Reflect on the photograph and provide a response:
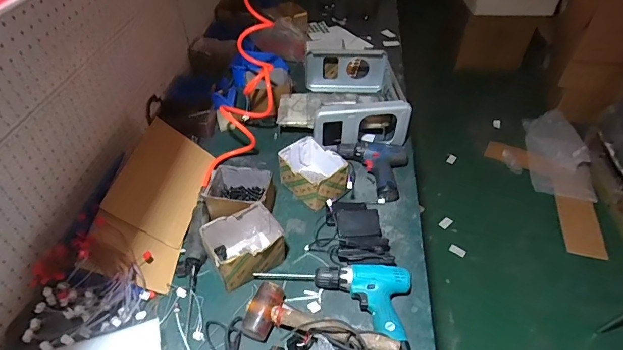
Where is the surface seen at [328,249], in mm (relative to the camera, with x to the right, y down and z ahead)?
(37, 164, 852)

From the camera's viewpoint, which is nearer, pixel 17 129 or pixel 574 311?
pixel 17 129

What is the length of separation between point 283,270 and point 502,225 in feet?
4.711

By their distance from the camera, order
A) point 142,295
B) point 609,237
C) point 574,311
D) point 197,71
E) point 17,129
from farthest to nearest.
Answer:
point 609,237 > point 574,311 > point 197,71 > point 142,295 > point 17,129

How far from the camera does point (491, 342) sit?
4.766 feet

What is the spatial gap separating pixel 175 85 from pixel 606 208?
6.620 ft

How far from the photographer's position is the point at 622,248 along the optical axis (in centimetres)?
169.8

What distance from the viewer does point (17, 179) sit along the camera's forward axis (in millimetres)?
667

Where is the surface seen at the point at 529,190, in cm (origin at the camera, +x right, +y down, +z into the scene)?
(115.4, 8.1, 205.2)

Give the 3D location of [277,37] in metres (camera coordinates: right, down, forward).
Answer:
(-0.121, -0.497, 1.398)

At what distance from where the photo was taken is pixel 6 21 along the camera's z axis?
62.5 cm

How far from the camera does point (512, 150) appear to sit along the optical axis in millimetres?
2267

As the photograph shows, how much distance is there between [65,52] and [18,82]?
128 mm

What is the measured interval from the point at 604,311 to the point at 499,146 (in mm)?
1086

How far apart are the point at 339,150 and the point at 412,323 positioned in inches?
19.13

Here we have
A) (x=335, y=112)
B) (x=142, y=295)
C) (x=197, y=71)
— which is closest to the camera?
(x=142, y=295)

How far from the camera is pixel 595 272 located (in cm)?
164.8

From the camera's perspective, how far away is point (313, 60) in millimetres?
1265

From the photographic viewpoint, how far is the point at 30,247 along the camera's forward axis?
0.708m

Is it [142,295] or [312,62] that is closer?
[142,295]

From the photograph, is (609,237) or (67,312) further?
(609,237)

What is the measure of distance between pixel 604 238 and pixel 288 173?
5.369ft

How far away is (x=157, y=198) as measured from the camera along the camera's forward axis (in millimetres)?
855
